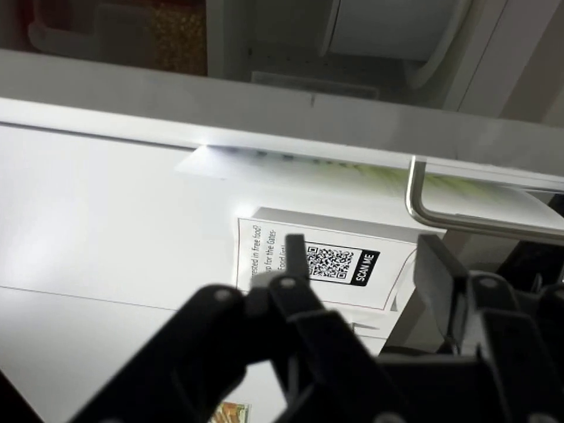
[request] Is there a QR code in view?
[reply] Yes, there is.
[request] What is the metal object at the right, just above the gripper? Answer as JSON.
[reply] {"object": "handle"}
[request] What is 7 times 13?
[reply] Seven times thirteen is 91.
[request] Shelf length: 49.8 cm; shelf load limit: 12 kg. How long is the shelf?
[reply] 49.8 cm
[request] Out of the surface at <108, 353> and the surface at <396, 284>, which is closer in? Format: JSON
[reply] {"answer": "surface at <396, 284>"}
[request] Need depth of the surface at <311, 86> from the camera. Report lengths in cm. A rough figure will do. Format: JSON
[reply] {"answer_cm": 65}
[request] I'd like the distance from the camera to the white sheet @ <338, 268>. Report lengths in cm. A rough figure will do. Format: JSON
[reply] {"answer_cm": 67}
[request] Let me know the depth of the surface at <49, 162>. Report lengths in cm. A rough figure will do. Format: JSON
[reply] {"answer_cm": 59}
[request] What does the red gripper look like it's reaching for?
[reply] The gripper is black, not red, and it is in front of a white paper with a printed code.
